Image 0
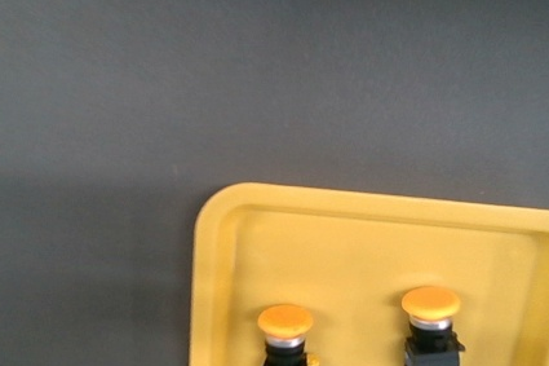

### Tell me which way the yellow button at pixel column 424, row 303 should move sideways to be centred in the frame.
Left

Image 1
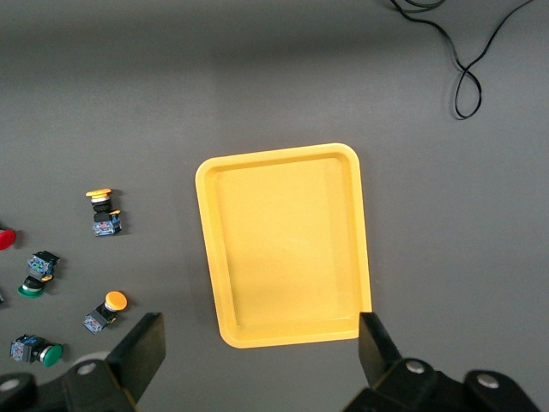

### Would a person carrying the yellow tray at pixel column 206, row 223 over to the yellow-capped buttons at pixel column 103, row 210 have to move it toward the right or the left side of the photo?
Left

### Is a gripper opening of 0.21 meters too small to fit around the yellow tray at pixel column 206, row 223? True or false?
True

